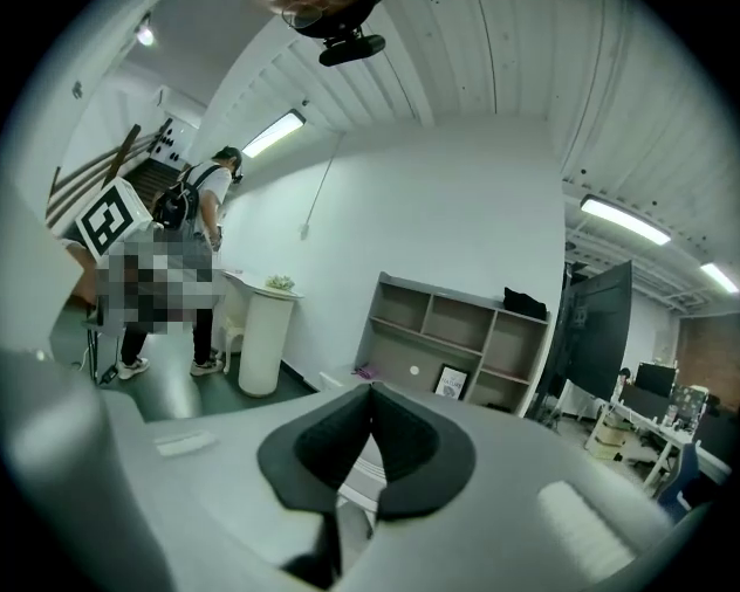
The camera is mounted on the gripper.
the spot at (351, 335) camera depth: 1178 mm
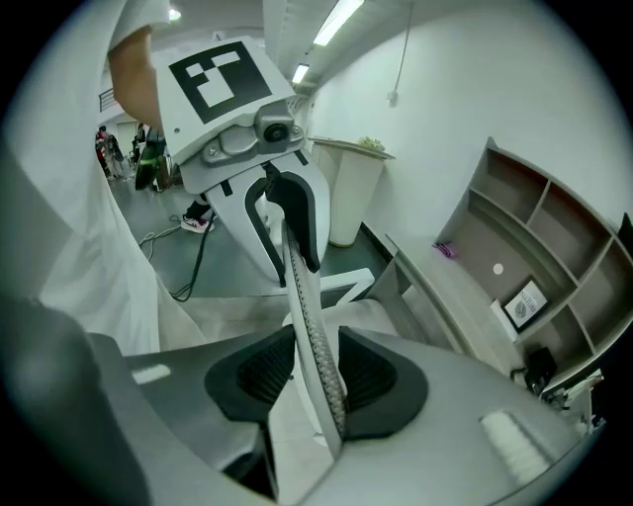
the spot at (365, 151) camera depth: 759 mm
